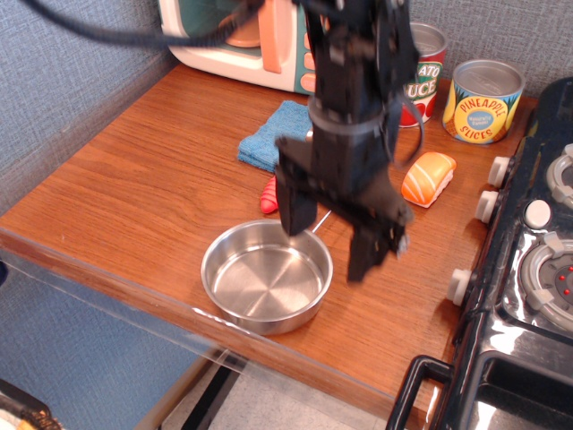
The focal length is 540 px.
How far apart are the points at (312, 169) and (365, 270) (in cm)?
6.8
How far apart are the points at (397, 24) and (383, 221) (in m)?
0.110
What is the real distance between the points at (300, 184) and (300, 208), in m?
0.022
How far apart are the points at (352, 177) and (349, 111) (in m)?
0.043
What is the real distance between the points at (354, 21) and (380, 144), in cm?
9.7
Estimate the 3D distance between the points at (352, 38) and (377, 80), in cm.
3.1
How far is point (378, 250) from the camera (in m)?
0.313
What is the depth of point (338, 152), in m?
0.290
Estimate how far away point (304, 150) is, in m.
0.332
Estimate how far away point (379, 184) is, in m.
0.311
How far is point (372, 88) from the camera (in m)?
0.266
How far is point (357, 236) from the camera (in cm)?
31.1
